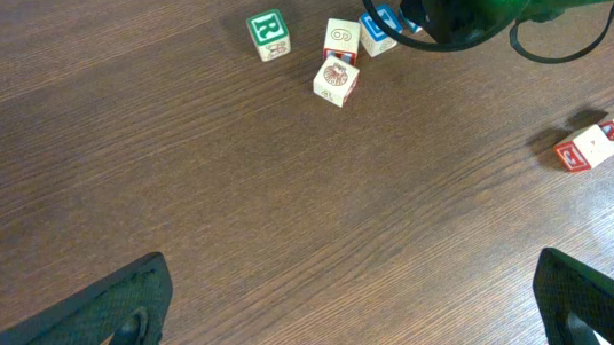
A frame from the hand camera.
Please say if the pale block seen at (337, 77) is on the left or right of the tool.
Pretty sure it's left.

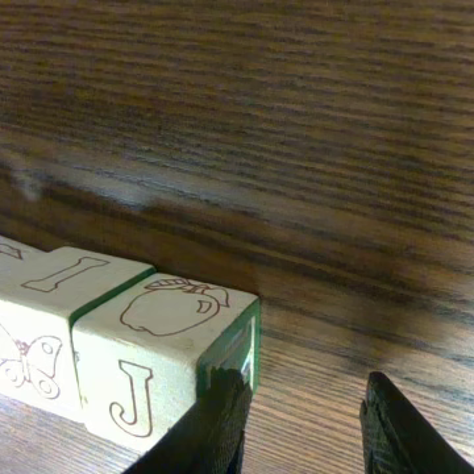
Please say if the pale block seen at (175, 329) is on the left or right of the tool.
Pretty sure it's left.

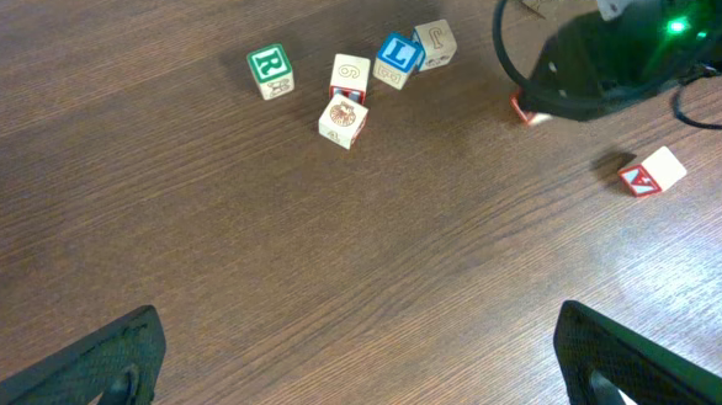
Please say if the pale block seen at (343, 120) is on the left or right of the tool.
Pretty sure it's left.

